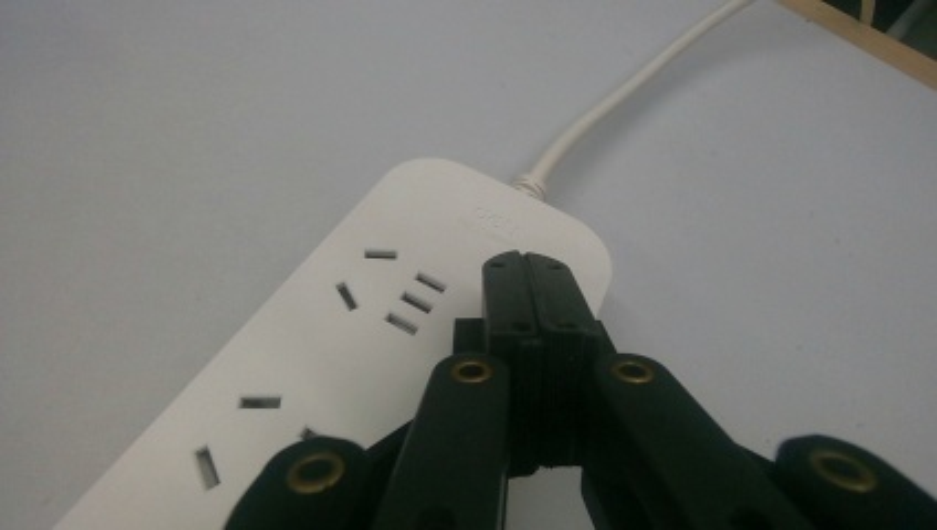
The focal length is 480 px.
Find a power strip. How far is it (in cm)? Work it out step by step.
Position in the image: (321, 369)
Edge pixels: (111, 468), (550, 207)
Size in pixels = sqrt((550 - 111)**2 + (468 - 207)**2) = 511 px
Physical size ~ 11.3 cm
Distance from the camera = focal length * physical size / size in pixels = 480 * 11.3 / 511 = 10.6 cm
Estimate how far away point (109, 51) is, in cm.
19.2
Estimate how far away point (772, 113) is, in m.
0.23
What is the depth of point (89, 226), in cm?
14.6
